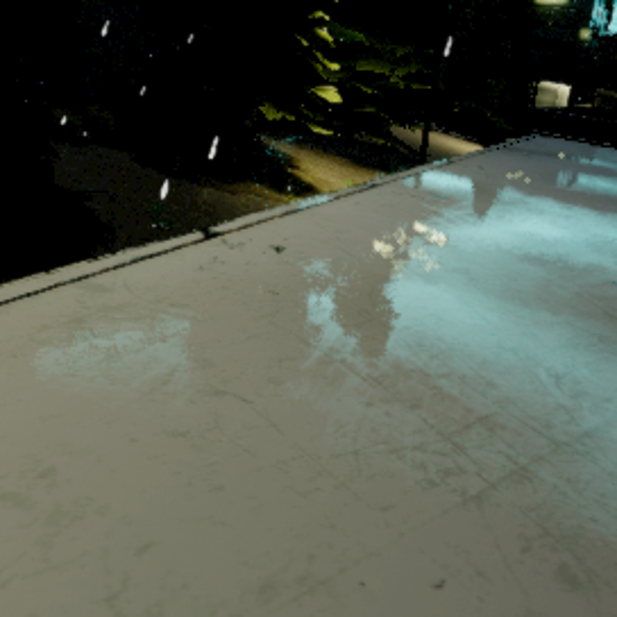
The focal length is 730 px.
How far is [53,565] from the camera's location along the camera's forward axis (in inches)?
29.6

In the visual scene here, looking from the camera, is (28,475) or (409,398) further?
(409,398)

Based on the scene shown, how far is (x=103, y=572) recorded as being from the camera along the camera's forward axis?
2.45 ft

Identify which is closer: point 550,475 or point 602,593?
point 602,593

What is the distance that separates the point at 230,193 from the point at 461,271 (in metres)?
17.4

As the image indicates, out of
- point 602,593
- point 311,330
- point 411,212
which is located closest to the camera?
point 602,593

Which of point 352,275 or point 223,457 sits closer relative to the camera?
point 223,457

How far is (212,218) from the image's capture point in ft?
55.2

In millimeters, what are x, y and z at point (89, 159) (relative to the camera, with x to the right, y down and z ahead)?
(-5148, -3676, 18300)

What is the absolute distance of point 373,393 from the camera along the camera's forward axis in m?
1.15

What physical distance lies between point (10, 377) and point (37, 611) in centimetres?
46

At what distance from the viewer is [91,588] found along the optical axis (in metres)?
0.73

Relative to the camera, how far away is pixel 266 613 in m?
0.71

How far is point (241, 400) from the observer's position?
1.09 meters

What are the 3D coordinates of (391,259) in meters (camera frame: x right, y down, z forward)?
(0.23, -0.13, 1.91)

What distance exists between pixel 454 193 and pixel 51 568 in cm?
258

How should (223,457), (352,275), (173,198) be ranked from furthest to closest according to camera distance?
1. (173,198)
2. (352,275)
3. (223,457)

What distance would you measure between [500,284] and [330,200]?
89cm

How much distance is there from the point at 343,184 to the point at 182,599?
23.9 m

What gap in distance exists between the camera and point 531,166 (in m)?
4.48

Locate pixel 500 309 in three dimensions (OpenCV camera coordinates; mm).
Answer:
(444, 0, 1621)

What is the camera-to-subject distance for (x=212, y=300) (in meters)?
1.47

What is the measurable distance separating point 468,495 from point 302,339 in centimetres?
50
